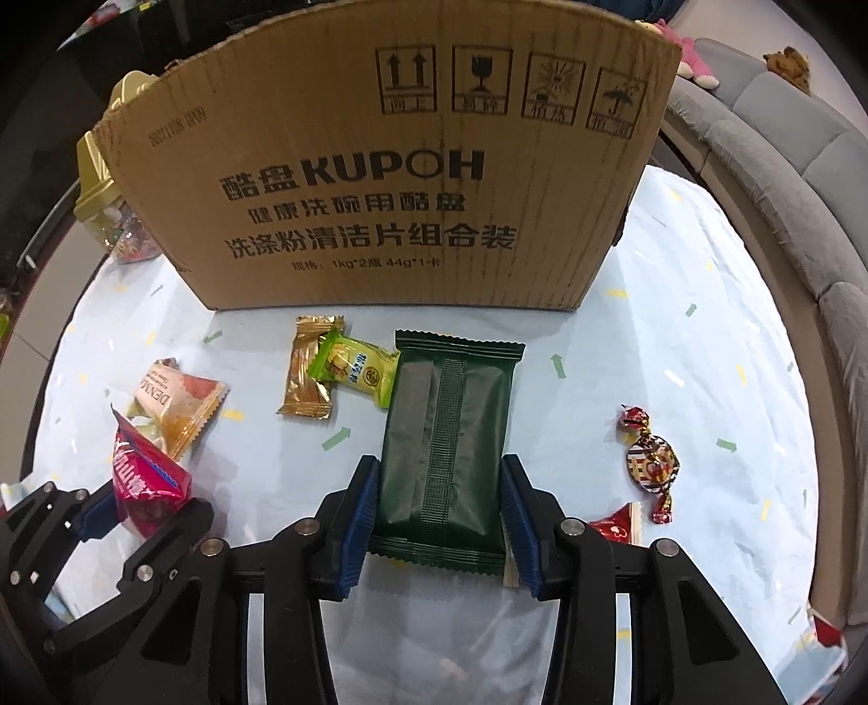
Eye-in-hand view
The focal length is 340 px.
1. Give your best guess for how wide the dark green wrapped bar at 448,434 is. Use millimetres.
About 43 mm.
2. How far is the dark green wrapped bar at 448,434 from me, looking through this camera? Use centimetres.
About 11.9 cm.
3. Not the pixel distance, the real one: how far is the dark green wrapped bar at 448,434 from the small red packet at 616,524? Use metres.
About 0.083 m.
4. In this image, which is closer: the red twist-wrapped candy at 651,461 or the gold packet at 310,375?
The red twist-wrapped candy.
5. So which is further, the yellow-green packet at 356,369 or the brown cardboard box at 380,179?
The yellow-green packet.
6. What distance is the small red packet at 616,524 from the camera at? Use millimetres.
About 117 mm.
